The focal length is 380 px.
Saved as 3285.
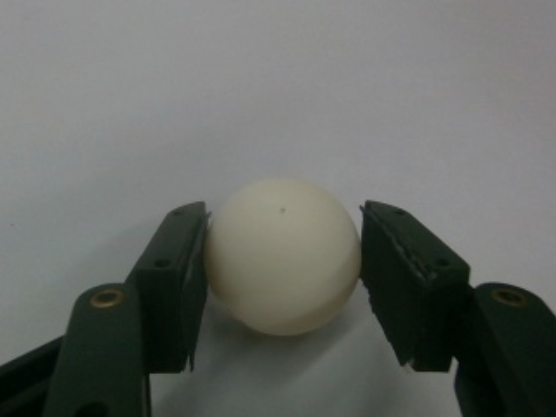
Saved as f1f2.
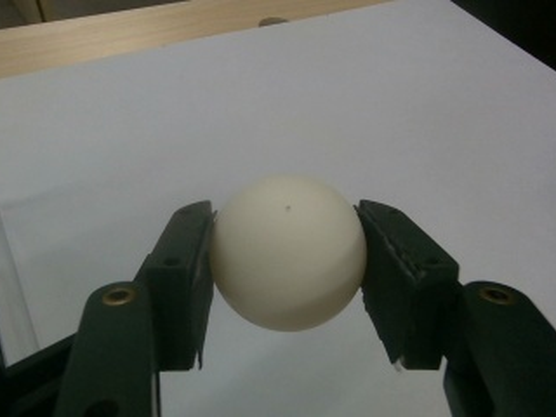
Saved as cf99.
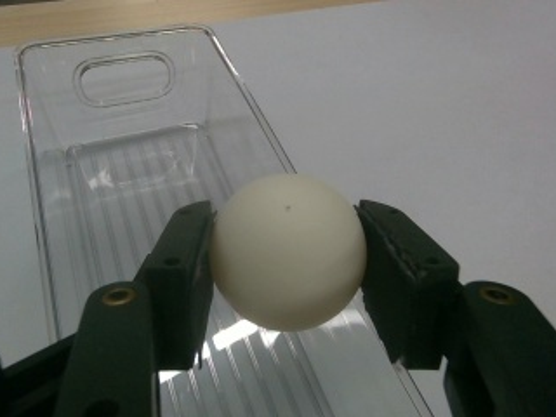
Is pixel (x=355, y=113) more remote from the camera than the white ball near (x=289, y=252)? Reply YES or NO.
YES

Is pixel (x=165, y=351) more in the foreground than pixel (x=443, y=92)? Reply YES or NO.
YES

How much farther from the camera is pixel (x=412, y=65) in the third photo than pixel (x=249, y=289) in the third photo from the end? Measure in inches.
10.8

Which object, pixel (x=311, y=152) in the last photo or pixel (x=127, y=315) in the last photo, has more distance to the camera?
pixel (x=311, y=152) in the last photo

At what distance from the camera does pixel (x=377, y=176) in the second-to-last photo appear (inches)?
11.5

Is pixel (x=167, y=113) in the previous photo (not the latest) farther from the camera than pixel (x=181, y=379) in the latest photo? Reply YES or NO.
YES

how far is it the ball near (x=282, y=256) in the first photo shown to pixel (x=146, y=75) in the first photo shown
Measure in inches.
4.9

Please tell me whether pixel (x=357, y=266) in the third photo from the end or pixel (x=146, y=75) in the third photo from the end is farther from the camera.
pixel (x=146, y=75) in the third photo from the end

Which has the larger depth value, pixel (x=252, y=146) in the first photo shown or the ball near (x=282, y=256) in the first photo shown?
pixel (x=252, y=146) in the first photo shown

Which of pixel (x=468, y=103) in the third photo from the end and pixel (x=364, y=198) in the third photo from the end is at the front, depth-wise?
pixel (x=364, y=198) in the third photo from the end

